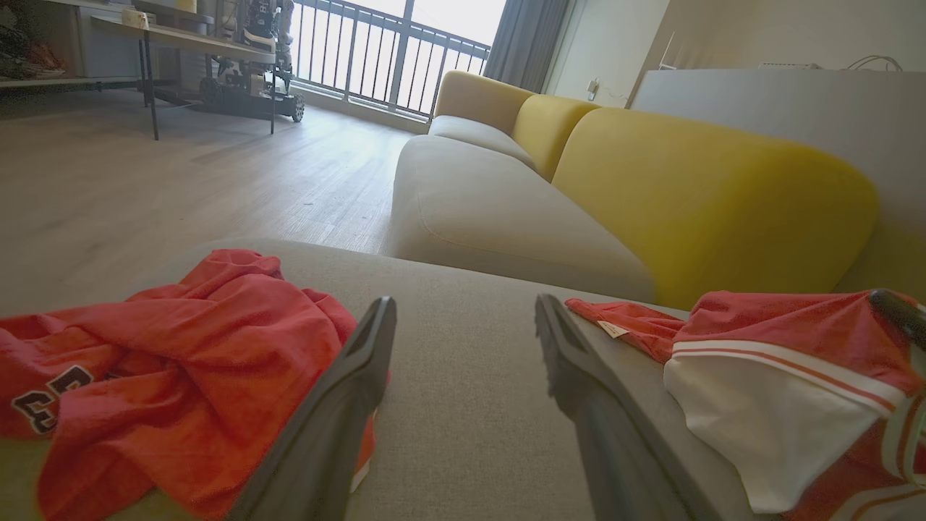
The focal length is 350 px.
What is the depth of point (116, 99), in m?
2.006
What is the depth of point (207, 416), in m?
0.198
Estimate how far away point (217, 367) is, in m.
0.207
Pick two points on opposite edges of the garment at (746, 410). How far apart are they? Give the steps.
True size ≈ 15.8 cm
Endpoints: (746, 294), (746, 493)
Apparent size = 493 - 294 = 199 px
